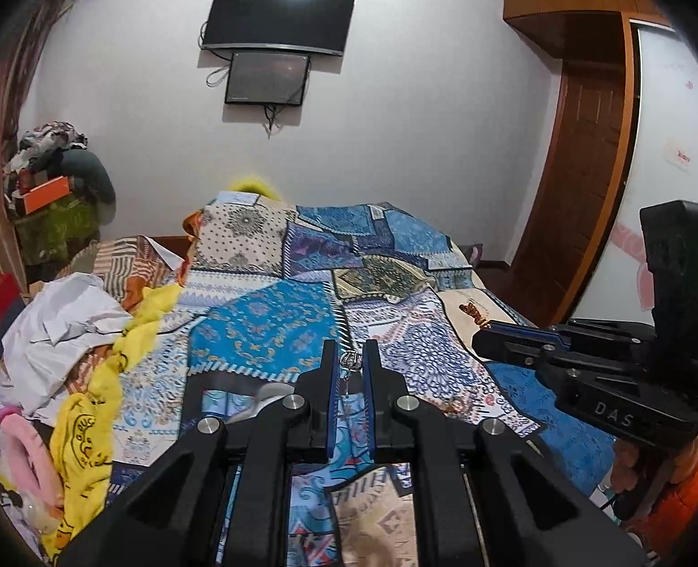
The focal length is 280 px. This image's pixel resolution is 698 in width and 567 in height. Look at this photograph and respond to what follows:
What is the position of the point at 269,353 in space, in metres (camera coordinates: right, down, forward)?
(-0.106, 0.094, 0.353)

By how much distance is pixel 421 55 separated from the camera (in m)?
1.171

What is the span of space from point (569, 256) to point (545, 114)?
1.194 m

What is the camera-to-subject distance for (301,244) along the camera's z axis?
0.726 metres

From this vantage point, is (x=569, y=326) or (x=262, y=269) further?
(x=262, y=269)

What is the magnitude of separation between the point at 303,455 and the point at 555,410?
333 mm

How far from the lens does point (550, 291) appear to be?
1631 mm

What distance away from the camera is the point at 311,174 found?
1456 millimetres

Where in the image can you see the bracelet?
(473, 311)

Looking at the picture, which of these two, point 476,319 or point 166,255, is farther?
point 166,255

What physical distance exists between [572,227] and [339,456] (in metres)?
2.052

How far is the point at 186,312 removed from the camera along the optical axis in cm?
47.1

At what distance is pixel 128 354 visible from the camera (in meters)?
0.340

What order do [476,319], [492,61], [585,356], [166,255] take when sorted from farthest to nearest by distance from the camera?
[492,61], [166,255], [476,319], [585,356]

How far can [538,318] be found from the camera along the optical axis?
67.82 inches

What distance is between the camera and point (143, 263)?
2.585 feet

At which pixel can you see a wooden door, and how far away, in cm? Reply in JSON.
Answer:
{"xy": [577, 168], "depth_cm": 135.1}

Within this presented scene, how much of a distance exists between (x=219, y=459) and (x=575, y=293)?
1475mm

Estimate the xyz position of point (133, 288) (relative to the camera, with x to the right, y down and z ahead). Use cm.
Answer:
(-69.7, 2.1, 70.1)
